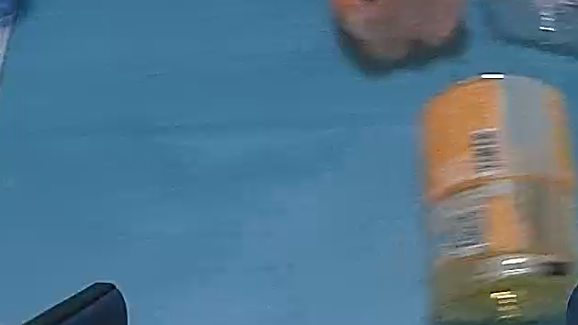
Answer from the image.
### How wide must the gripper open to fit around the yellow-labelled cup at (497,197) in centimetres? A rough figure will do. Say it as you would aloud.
five centimetres

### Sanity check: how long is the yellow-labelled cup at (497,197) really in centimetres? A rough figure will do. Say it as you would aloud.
nine centimetres

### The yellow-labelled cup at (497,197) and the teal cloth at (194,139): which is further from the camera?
the teal cloth

